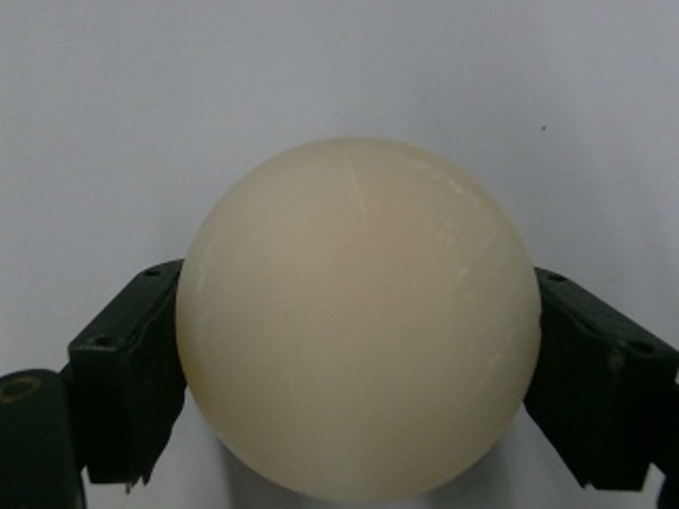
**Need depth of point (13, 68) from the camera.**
It's 12 cm away.

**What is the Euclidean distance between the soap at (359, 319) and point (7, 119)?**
The distance is about 12 cm.

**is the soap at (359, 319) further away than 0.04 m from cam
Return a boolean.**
True

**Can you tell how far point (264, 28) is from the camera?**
About 13 cm.

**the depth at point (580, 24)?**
13 cm, roughly.

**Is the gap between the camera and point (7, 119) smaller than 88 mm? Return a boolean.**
False

